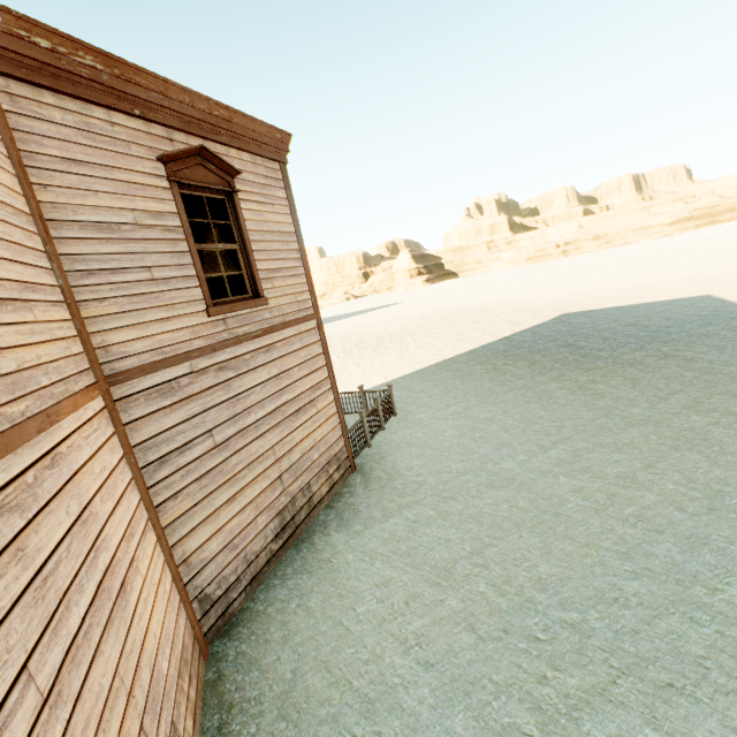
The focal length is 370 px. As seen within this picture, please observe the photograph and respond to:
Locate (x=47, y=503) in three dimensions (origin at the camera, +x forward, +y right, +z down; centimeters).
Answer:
(245, -213, 90)

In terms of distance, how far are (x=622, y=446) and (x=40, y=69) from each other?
397 inches

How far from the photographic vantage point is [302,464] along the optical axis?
686 cm

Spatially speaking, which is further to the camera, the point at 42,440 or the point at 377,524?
the point at 377,524

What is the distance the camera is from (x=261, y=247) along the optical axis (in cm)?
635

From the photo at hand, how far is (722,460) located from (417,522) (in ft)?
17.5

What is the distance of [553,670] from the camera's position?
12.3 feet

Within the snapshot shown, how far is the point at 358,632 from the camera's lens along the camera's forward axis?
4578 mm

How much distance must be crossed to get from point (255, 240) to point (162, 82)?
223 centimetres

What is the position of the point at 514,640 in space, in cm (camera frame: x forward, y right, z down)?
(410, 162, 303)

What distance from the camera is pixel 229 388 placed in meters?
5.46

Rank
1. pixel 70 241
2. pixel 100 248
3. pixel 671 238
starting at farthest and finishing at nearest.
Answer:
pixel 671 238 → pixel 100 248 → pixel 70 241

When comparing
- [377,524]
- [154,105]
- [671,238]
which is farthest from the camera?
[671,238]

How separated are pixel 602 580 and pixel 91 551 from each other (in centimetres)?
548

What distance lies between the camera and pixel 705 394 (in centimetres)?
870

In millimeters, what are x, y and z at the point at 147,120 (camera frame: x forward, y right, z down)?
(4602, -2754, -3099)

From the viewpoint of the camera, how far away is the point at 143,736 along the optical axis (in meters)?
2.79

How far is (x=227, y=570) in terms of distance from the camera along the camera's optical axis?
5.16 metres

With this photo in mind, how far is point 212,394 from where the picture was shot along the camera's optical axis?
518 centimetres

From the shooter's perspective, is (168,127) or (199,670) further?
(168,127)

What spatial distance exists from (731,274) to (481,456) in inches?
1030

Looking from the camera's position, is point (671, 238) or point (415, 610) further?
point (671, 238)

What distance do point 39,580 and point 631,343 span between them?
16417 mm
